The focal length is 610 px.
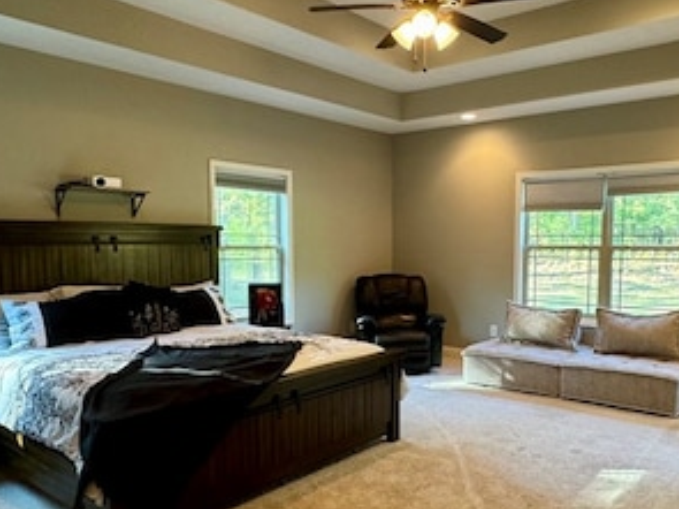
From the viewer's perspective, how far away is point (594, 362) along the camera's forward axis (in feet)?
16.5

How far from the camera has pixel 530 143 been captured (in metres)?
6.29

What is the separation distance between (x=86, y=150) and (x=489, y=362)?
388cm

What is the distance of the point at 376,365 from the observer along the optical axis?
13.3ft

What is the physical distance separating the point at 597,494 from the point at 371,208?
4.59m

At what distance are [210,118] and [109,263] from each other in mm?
1608

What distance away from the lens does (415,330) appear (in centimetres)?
636

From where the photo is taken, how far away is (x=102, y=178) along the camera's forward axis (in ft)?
15.5

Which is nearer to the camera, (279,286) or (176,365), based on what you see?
(176,365)

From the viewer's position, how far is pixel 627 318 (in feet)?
17.4

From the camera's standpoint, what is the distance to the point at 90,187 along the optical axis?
15.6 feet

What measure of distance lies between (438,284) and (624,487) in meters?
3.99

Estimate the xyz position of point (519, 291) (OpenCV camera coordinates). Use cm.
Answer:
(196, 42, 638)

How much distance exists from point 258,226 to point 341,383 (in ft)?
8.89

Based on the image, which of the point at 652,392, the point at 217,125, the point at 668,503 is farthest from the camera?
the point at 217,125

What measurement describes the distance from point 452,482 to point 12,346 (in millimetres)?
2886

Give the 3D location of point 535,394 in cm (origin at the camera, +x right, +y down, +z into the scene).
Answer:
(180, 129, 532)

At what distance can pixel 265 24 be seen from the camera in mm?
4659

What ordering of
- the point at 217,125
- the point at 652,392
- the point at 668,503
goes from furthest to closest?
the point at 217,125, the point at 652,392, the point at 668,503

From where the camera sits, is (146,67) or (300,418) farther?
(146,67)

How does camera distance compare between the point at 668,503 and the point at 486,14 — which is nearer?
the point at 668,503

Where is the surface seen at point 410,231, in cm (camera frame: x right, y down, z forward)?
(90, -25, 734)

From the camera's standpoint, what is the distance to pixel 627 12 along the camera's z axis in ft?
14.7
